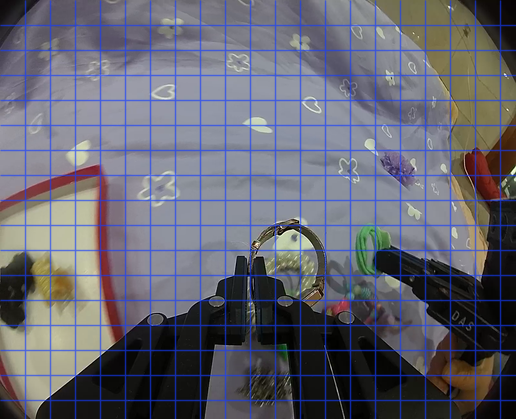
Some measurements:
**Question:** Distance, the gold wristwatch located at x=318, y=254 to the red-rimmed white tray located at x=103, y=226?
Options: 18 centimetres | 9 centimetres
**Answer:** 18 centimetres

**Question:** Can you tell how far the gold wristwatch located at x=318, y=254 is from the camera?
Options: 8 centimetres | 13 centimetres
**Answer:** 13 centimetres

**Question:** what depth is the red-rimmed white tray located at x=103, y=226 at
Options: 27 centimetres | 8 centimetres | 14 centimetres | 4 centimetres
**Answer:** 14 centimetres

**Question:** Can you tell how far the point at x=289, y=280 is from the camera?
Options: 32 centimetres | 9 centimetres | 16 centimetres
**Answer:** 16 centimetres

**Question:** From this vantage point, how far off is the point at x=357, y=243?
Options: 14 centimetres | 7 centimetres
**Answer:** 14 centimetres

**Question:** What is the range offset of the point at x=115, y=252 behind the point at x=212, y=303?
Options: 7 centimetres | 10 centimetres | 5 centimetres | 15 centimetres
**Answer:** 7 centimetres

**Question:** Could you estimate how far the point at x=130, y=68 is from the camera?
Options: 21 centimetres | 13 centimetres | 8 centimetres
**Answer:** 21 centimetres

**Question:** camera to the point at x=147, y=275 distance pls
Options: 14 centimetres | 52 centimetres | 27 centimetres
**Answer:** 14 centimetres

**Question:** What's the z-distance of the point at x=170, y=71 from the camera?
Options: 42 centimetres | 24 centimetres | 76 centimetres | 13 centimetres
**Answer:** 24 centimetres

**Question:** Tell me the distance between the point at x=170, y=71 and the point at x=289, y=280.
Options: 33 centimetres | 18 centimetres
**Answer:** 33 centimetres

